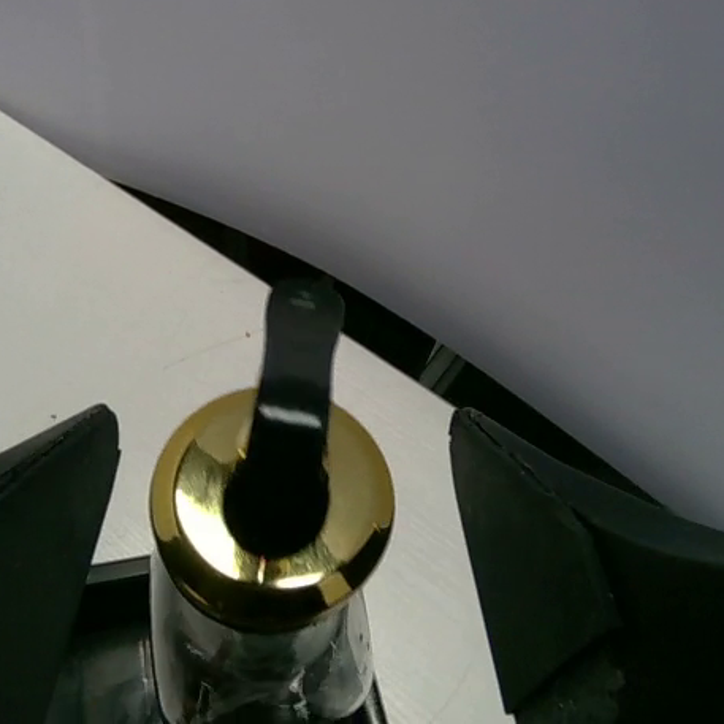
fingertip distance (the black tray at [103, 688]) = 221 mm.
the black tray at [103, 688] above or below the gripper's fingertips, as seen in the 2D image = Below.
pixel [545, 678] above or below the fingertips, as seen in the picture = Below.
